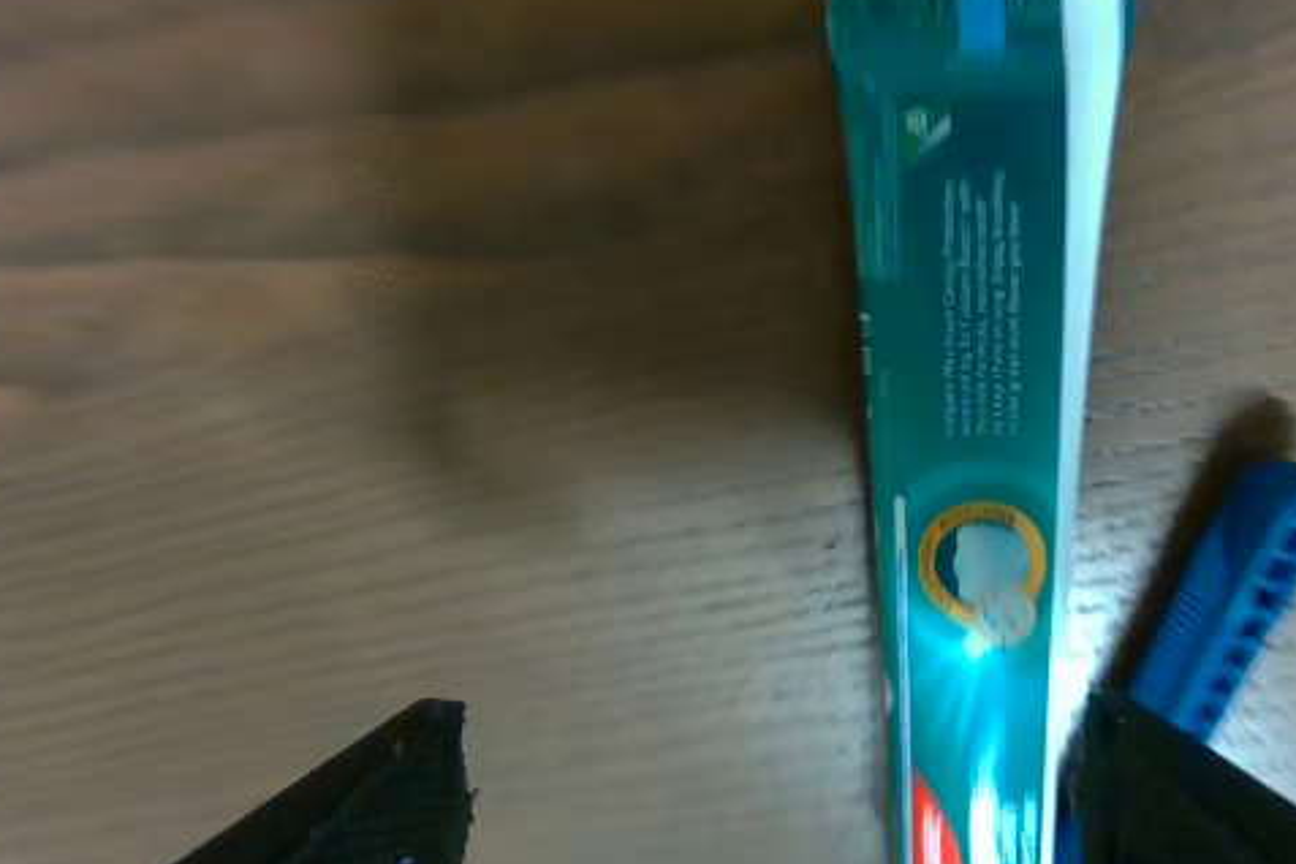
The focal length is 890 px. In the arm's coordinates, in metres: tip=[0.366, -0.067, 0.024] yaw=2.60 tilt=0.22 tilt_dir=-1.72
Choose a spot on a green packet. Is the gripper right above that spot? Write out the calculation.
Green packet: pixel (976, 50)
Spot straight below the gripper: (764, 607)
Offset right in the image ≈ 0.024 m
Offset up in the image ≈ 0.073 m
Image right, in the arm's axes = (cos(yaw), sin(yaw)) = (cos(2.60), sin(2.60)) = (-0.857, 0.516)
Image up, in the arm's axes = (-sin(yaw), cos(yaw)) = (-0.516, -0.857)
Move = offset right * image right + offset up * image up = 0.024 * (-0.857, 0.516) + 0.073 * (-0.516, -0.857) = (-0.058, -0.050) m
Goal = tip + move = (0.366, -0.067) + (-0.058, -0.050) = (0.308, -0.117) m
Distance to move = sqrt((-0.058)^2 + (-0.050)^2) = 0.077 m
Lined up (within 0.02 m)? 0.077 >= 0.02, so no
